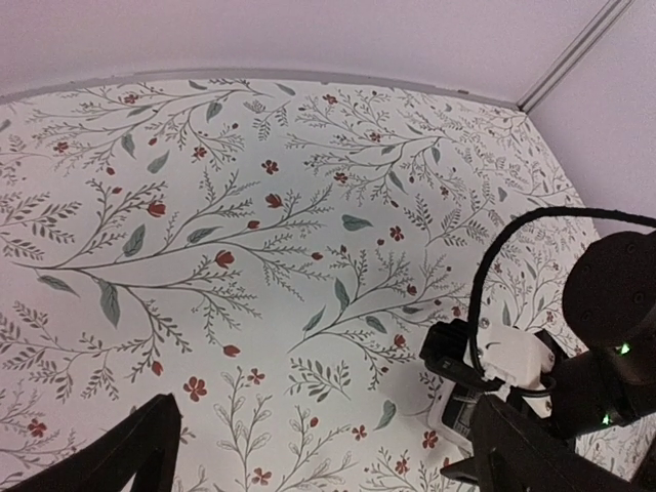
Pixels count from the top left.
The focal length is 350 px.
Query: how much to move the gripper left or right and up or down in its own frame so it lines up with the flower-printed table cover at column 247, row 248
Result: Move 0.065 m left and 0.039 m down.
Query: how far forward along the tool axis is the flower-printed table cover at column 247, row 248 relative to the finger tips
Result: 0.195 m.
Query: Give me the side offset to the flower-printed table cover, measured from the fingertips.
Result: I'd say 0.065 m left.
